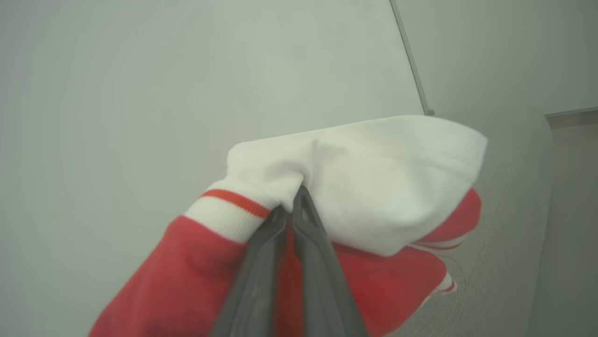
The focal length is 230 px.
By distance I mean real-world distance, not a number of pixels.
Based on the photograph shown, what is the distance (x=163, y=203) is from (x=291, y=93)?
0.529 meters

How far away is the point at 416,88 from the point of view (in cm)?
125.3

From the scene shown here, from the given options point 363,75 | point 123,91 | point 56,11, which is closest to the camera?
point 56,11

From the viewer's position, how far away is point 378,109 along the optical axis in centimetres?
108.1

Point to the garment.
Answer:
(373, 178)

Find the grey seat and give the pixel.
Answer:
(495,290)

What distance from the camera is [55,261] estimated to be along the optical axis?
0.452 m

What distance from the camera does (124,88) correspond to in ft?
1.706

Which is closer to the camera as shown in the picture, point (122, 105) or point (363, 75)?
point (122, 105)

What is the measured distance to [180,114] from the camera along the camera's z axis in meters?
0.591

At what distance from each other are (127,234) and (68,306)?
0.606ft

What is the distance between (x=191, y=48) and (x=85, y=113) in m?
0.291

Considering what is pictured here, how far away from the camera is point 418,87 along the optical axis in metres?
1.245

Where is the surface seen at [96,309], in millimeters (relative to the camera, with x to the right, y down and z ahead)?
(-458, 276, 490)

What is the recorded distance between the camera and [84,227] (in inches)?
18.96

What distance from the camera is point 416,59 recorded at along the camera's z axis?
1208mm

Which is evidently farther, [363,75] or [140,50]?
[363,75]

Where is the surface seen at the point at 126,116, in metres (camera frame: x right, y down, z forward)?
(-0.407, -0.164, 0.524)

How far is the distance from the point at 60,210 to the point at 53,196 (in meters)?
0.031
